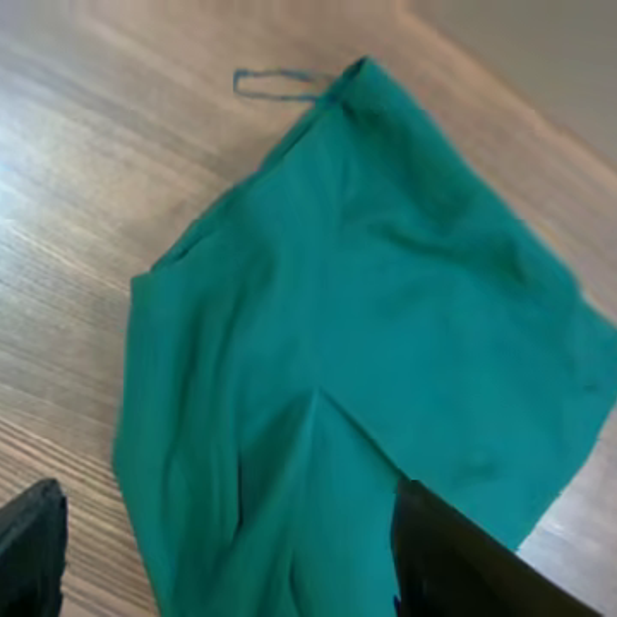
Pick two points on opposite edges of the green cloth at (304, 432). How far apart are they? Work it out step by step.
Actual span ≈ 47.0 cm
Endpoints: (152, 583), (519, 222)
Span in pixels = √((519 - 152)² + (583 - 222)²) = 515 px
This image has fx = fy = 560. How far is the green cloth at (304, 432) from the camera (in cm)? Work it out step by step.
Depth = focal length × actual span / span in pixels = 560 × 47.0 / 515 = 51.1 cm
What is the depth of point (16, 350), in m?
0.43
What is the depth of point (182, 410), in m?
0.46
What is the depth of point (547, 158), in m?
0.58
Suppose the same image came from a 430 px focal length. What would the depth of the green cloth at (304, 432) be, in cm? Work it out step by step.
Depth = focal length × actual span / span in pixels = 430 × 47.0 / 515 = 39.2 cm
